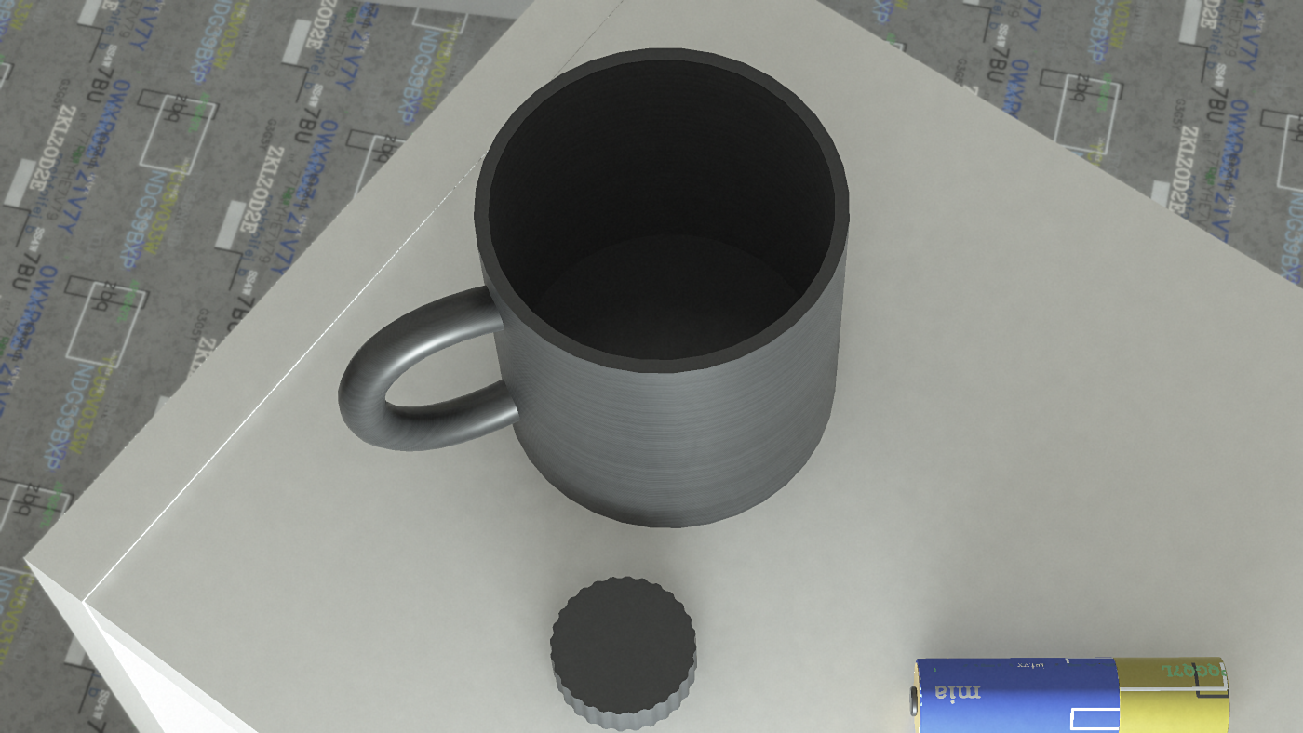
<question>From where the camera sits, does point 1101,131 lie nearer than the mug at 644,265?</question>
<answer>no</answer>
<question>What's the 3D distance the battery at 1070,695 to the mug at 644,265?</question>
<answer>14.5 cm</answer>
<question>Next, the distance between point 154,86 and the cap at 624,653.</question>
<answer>183.8 cm</answer>
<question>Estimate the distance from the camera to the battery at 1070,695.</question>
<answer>52.9 cm</answer>
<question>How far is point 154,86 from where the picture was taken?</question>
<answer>229.7 cm</answer>
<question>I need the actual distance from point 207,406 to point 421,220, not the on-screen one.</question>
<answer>6.8 cm</answer>
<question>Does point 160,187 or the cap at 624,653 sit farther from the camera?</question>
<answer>point 160,187</answer>
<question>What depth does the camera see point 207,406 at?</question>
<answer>58.5 cm</answer>
